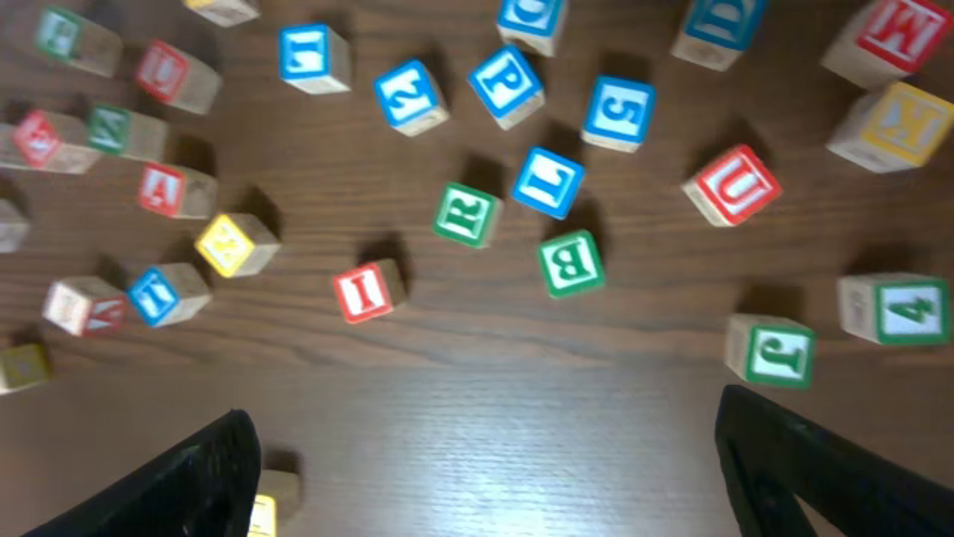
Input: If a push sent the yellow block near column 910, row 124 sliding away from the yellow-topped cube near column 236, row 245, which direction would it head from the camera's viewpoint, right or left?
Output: right
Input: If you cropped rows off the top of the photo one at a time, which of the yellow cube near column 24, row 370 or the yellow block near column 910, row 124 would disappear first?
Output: the yellow block
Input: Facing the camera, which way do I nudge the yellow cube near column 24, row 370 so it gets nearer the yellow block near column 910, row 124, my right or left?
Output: left
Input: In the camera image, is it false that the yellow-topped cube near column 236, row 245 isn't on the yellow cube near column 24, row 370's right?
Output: yes
